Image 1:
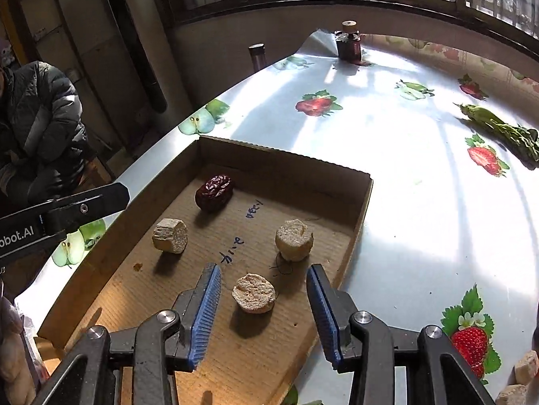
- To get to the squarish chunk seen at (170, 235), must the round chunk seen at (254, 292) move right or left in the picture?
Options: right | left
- left
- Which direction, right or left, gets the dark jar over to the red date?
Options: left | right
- left
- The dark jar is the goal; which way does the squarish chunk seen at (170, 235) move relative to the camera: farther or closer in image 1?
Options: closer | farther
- farther
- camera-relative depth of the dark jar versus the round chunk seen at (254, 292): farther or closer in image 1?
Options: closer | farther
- farther
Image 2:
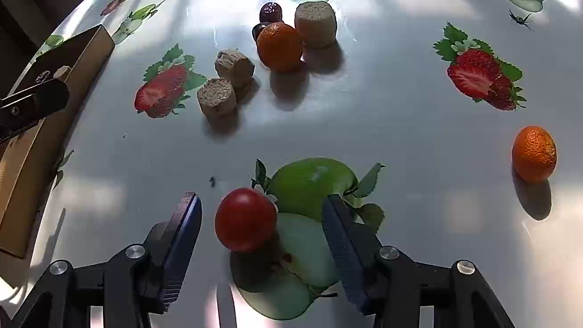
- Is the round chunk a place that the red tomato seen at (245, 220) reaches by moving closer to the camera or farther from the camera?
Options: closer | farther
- farther
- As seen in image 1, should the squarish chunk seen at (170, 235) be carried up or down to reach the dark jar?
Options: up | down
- up
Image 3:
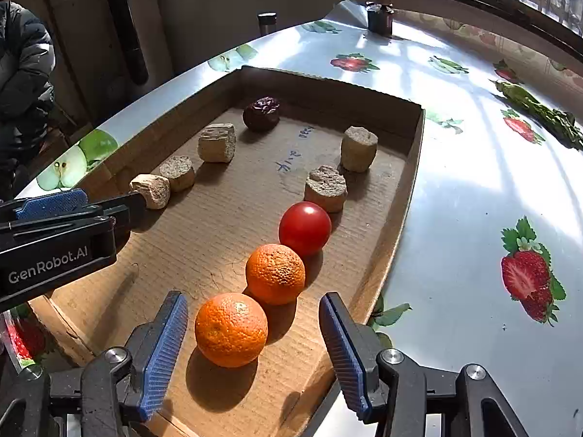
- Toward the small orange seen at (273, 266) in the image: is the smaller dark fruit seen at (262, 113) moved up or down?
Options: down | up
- down
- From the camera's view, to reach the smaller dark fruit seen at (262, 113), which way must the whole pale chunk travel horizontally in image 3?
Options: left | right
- left
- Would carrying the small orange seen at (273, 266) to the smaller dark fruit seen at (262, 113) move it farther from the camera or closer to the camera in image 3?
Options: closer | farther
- farther
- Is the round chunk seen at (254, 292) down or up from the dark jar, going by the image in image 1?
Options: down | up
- down
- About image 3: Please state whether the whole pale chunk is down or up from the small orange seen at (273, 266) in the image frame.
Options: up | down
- up
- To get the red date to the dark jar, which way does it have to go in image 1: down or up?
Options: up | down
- up
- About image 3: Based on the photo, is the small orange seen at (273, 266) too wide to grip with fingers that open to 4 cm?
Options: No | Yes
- No
